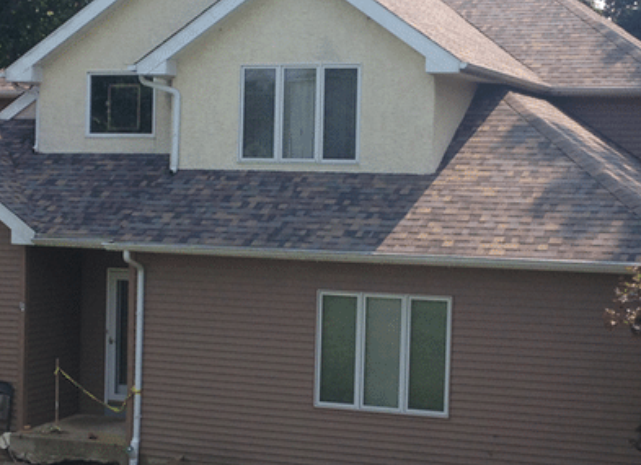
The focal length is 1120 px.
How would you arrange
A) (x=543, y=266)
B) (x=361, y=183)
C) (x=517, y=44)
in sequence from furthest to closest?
(x=517, y=44) > (x=361, y=183) > (x=543, y=266)

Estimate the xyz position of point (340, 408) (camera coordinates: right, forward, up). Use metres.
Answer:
(0.25, 14.55, -2.27)

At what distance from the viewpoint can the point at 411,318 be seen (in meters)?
14.3

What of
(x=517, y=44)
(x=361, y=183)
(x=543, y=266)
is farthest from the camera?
(x=517, y=44)

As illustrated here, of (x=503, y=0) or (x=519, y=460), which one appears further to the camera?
(x=503, y=0)

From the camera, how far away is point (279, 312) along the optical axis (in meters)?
14.8

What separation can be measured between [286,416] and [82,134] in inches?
247

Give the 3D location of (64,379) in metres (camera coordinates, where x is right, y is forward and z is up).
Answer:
(-3.98, 17.39, -2.28)

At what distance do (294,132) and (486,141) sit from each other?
8.93 ft

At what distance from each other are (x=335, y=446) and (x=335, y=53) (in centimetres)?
543

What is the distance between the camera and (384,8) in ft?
49.7

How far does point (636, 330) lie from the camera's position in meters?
11.1

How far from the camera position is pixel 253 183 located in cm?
1595

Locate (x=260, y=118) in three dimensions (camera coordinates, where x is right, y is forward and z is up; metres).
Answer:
(-0.88, 16.26, 1.66)

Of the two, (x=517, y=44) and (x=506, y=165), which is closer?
(x=506, y=165)

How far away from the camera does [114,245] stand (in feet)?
49.4

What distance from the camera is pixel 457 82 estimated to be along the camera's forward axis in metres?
16.1

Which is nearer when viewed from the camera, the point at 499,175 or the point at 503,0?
the point at 499,175

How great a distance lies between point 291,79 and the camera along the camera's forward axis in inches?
634

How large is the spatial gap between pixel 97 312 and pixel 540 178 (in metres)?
7.38

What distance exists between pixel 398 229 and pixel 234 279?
2379 mm

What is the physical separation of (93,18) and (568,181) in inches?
320

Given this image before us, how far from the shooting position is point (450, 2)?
2068 cm
